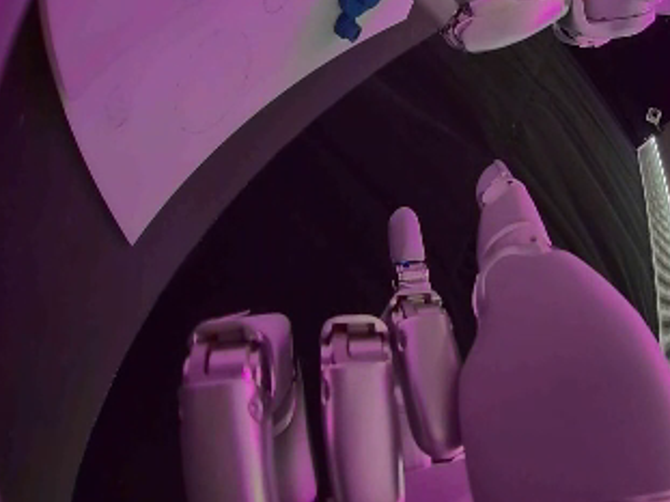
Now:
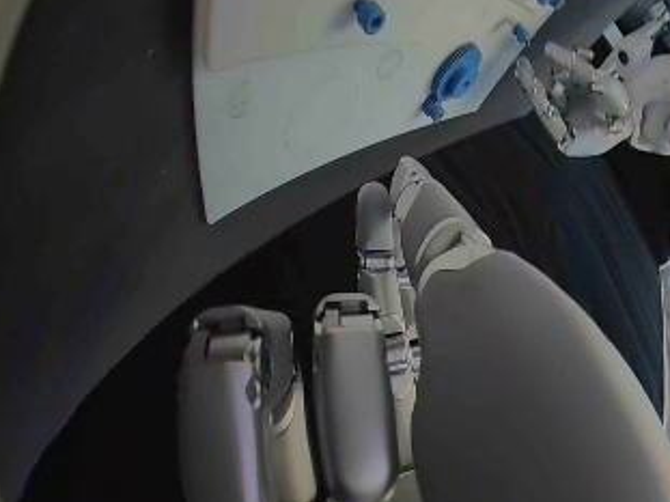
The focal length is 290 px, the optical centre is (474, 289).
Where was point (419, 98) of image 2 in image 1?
[328, 20]
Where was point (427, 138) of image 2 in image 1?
[355, 64]
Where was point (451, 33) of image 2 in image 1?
out of view
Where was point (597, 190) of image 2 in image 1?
[562, 81]
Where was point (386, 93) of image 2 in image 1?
[285, 29]
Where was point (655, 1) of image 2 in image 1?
out of view
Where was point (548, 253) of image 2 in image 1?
[517, 154]
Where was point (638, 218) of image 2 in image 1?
[609, 103]
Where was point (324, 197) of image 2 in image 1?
[253, 163]
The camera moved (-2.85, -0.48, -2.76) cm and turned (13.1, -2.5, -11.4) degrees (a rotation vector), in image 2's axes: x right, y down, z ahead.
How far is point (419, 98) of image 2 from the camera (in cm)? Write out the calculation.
Same point in image 1: (328, 20)
Lens distortion: too large to triangulate
Depth ≈ 27.4 cm
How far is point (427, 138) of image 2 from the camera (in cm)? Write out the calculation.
Same point in image 1: (355, 64)
Lens distortion: too large to triangulate
Depth ≈ 41.4 cm
